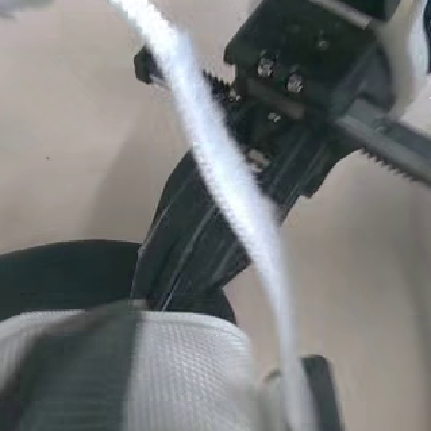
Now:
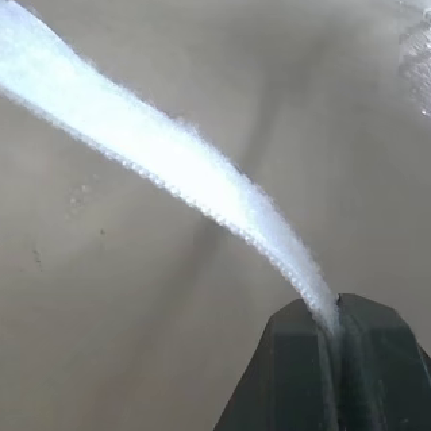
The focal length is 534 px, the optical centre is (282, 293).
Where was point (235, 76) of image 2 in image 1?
[380, 275]
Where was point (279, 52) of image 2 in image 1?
[393, 232]
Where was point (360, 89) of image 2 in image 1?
out of view
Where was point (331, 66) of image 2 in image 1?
out of view
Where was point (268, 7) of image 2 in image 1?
[365, 191]
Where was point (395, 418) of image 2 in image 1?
on the gripper
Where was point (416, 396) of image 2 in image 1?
on the gripper
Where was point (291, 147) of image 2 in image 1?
out of view
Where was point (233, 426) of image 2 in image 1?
on the gripper
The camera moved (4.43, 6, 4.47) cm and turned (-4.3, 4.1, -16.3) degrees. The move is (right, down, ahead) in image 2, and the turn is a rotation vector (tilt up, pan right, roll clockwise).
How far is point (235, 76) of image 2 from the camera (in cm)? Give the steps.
Same point in image 1: (380, 275)
Lens distortion: small
Without the rotation = (380, 275) rotated by (4.3, -4.1, 16.3) degrees = (348, 258)
Shift in y = 258 − 76 = 182 px
Pixels from centre = 258 − 293 = -35 px
Depth = (focal length × move down − pixels from centre × move ahead) / shift = (534 × 6 − (-35) × 4.47) / 182 = (3204 − (-156.45)) / 182 = 3360.45 / 182 = 18.5 cm
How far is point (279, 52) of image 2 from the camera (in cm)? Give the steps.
Same point in image 1: (393, 232)
Lens distortion: small
Without the rotation = (393, 232) rotated by (4.3, -4.1, 16.3) degrees = (373, 221)
Shift in y = 221 − 52 = 169 px
Pixels from centre = 221 − 293 = -72 px
Depth = (focal length × move down − pixels from centre × move ahead) / shift = (534 × 6 − (-72) × 4.47) / 169 = (3204 − (-321.84)) / 169 = 3525.84 / 169 = 20.9 cm
